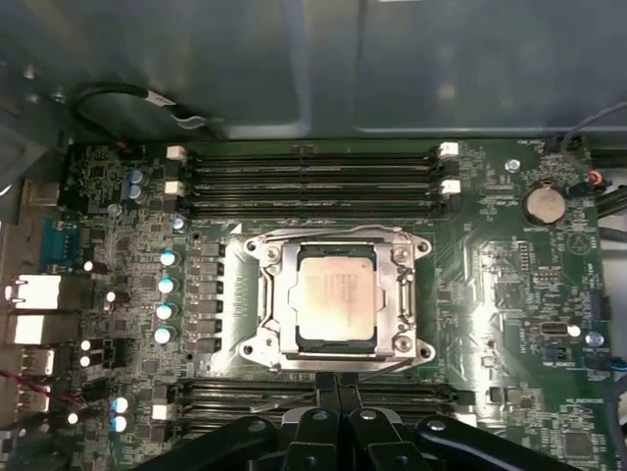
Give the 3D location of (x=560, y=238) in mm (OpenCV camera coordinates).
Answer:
(136, -1, 210)

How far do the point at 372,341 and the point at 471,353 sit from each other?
0.05 metres

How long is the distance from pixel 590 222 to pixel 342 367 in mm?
156

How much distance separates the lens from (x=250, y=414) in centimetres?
20.1

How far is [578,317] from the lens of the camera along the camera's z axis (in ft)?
0.67

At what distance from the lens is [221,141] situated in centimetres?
22.9

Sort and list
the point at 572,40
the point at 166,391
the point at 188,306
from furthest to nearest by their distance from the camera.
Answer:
the point at 188,306
the point at 166,391
the point at 572,40

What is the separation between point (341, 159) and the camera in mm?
221

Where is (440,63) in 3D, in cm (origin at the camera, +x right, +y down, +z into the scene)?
(5.3, -7.2, 15.8)

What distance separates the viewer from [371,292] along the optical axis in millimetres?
202

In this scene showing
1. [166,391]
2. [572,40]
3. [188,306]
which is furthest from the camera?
[188,306]

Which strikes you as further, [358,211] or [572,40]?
[358,211]

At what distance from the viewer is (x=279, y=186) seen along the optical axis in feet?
0.73

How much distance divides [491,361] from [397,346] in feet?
0.17

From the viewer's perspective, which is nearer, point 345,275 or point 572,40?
point 572,40

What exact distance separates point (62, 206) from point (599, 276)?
0.951ft

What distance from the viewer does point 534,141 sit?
0.718ft

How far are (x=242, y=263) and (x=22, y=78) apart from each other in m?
0.13

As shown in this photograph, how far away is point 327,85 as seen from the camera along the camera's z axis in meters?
0.17

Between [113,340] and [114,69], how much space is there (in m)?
0.13

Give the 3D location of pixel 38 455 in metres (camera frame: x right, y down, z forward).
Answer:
(-0.140, 0.111, 0.197)

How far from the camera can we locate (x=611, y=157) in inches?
8.98

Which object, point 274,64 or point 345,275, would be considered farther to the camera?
point 345,275
